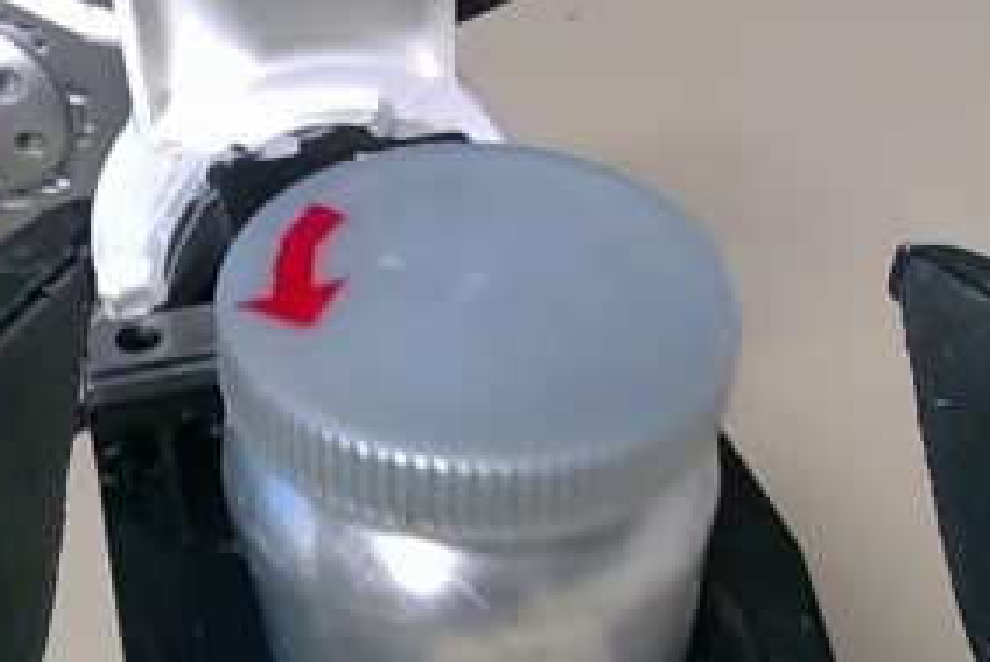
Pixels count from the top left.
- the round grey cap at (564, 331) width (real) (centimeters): 5.1
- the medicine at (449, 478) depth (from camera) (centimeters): 12.4
